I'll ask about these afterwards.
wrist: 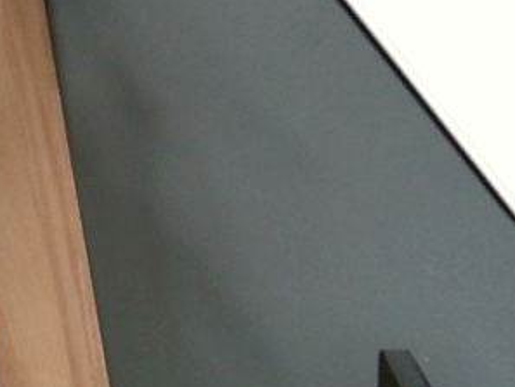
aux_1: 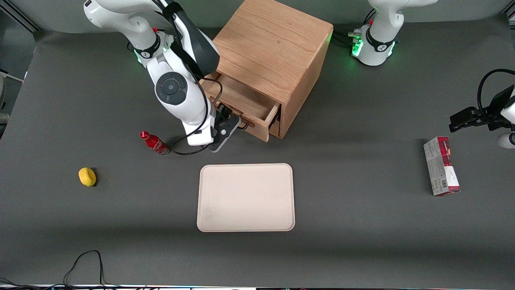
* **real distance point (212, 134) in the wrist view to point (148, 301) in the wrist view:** 0.12 m
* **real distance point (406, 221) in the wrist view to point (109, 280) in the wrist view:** 0.19 m
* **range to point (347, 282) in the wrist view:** 0.40 m
